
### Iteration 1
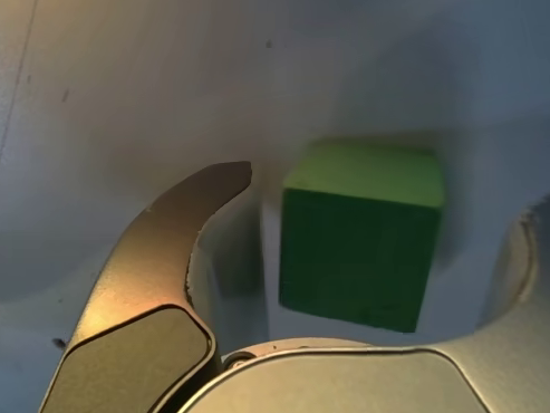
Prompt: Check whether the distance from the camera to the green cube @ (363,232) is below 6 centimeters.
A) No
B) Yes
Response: A


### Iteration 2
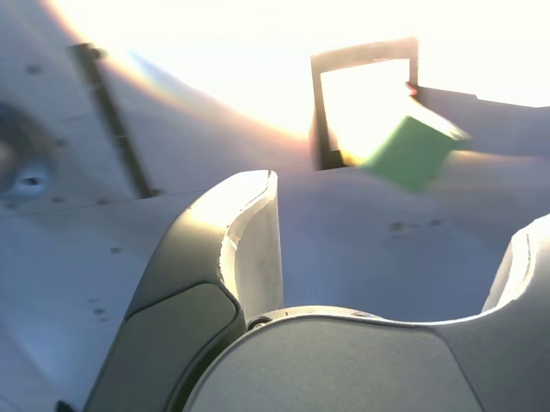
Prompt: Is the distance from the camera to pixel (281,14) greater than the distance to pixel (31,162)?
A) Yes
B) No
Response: B

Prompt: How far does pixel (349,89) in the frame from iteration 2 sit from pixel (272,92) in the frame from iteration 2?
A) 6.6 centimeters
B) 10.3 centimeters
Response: A

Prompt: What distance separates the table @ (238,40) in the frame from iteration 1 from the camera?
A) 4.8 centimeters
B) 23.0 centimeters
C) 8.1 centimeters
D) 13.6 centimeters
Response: D

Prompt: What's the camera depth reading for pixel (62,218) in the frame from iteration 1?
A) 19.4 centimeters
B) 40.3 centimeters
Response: A

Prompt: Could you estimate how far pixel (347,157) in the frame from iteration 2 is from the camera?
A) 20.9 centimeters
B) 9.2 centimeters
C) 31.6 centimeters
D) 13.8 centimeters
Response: C

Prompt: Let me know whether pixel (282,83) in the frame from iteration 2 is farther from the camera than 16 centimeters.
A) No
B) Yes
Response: B

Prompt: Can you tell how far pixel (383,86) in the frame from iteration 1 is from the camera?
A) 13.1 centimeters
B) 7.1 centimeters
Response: A

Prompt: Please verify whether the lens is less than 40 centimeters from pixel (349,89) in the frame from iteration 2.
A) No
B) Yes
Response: B

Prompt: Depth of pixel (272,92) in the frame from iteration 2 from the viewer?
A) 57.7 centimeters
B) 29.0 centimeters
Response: B

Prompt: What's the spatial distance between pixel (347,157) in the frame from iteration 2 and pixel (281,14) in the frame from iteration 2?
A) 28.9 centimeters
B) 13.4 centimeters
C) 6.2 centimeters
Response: B

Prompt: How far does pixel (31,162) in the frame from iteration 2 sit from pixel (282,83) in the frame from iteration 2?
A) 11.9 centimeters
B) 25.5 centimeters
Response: B

